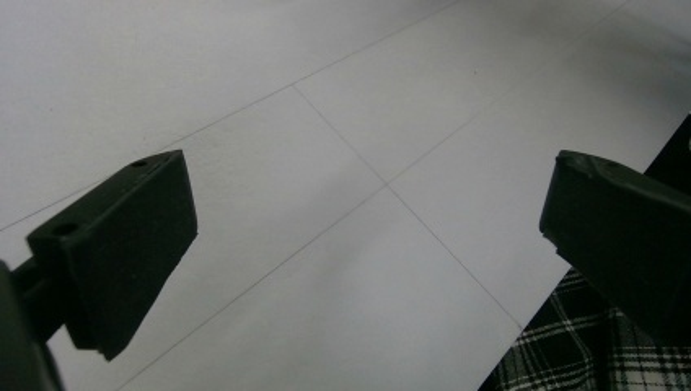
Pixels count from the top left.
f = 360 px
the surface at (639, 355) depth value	209 mm
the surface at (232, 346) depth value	159 mm
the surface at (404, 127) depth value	233 mm
